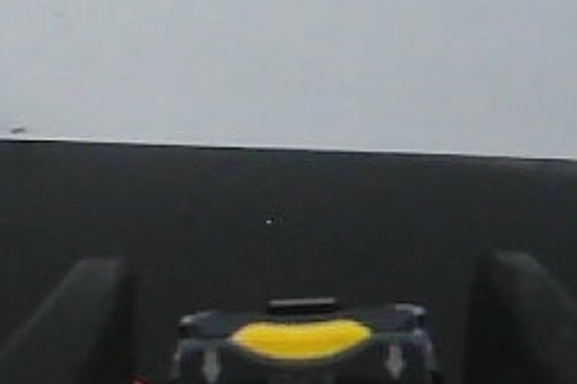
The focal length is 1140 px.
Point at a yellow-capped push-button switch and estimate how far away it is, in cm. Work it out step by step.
Location: (311, 336)
Opposite edges: (238, 342), (366, 338)
Size in pixels = sqrt((366 - 238)**2 + (342 - 338)**2) = 128 px
Real size ~ 1.3 cm
Distance = focal length * real size / size in pixels = 1140 * 1.3 / 128 = 11.6 cm
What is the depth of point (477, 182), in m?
0.90
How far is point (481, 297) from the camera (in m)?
0.11
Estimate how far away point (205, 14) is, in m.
0.92
